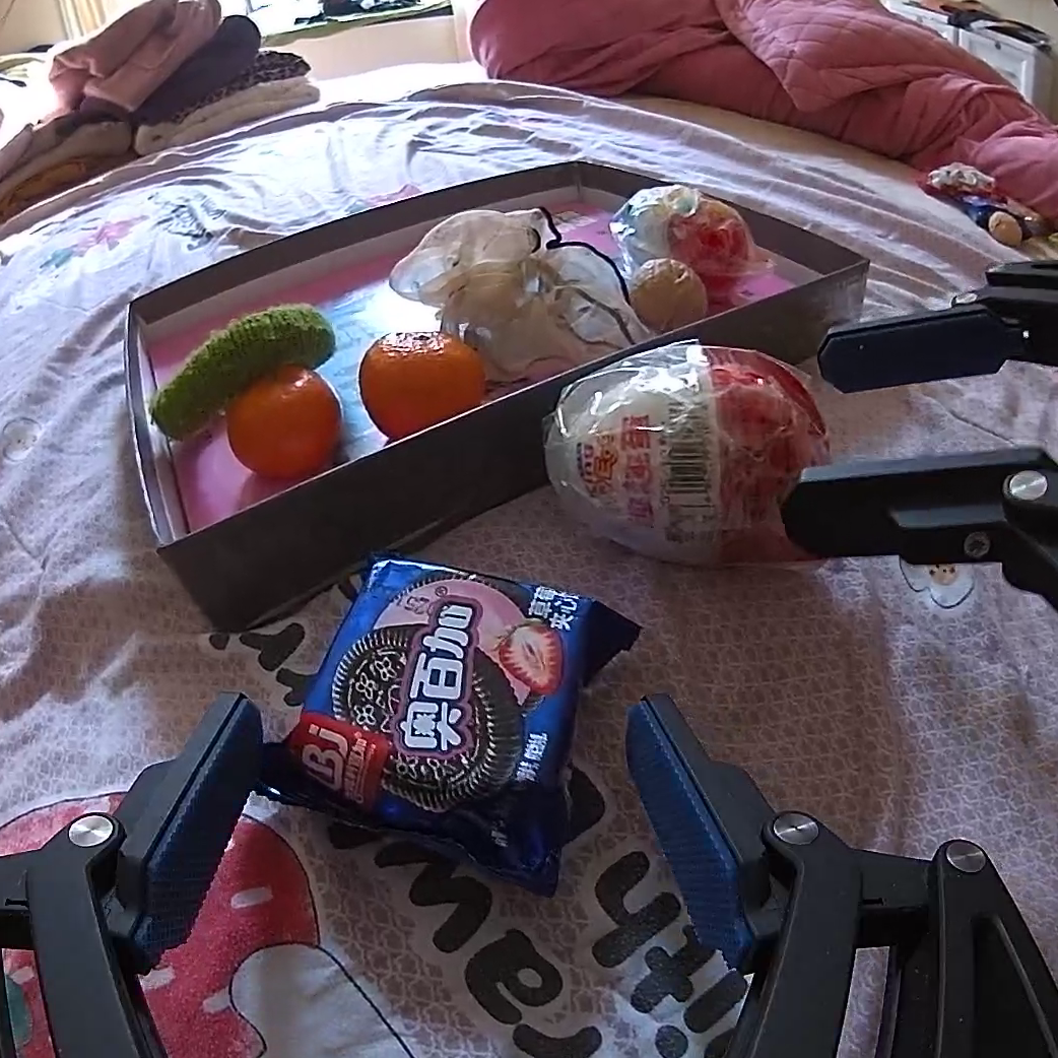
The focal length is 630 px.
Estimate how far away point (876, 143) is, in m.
0.53
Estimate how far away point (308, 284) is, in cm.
32.6
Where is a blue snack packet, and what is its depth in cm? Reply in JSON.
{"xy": [435, 728], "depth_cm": 11.3}
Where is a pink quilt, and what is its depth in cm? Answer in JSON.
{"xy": [643, 45], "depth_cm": 65.8}
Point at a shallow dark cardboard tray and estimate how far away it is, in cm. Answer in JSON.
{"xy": [248, 568], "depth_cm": 15.9}
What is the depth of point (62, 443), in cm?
25.0
